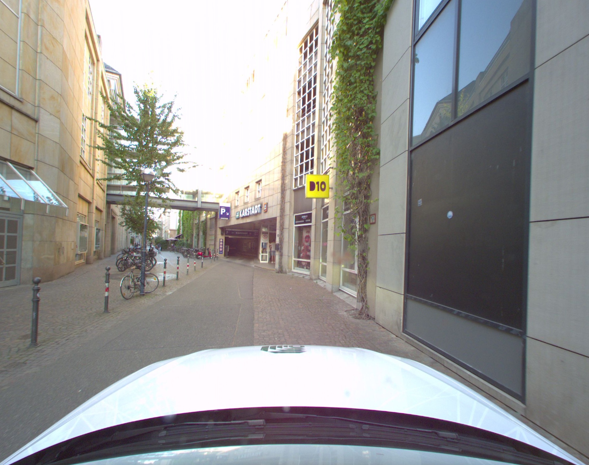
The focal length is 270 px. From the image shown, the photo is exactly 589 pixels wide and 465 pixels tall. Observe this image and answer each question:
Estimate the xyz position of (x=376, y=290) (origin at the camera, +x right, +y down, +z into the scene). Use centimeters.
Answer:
(162, 115, 543)

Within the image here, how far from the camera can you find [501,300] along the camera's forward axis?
2735 millimetres

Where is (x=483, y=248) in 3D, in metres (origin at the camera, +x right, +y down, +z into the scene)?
(2.04, 0.18, 3.04)

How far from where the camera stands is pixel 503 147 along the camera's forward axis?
9.46 feet

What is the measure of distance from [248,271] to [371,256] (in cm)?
1051

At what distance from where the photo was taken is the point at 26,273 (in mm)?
8395

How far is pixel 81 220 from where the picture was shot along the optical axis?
15.1m

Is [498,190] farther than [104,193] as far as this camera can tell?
No

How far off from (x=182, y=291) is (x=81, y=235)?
1061 centimetres

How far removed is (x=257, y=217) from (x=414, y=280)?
15.3 metres

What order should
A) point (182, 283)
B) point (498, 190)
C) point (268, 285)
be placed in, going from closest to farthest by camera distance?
point (498, 190) < point (268, 285) < point (182, 283)

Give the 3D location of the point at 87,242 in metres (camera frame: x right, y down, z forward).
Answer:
(-12.52, 0.56, 15.42)

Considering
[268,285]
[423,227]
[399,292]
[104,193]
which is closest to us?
[423,227]

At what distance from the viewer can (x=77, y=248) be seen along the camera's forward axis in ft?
43.2

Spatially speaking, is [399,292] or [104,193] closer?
[399,292]

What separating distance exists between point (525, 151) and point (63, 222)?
14.0 metres

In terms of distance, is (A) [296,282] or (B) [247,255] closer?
(A) [296,282]

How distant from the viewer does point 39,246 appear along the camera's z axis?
28.5 ft

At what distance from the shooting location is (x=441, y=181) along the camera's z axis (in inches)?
149

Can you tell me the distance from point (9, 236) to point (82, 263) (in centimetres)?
823

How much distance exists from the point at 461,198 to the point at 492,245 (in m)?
0.73

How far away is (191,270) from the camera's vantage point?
1557cm

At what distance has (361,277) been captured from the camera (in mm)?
6317
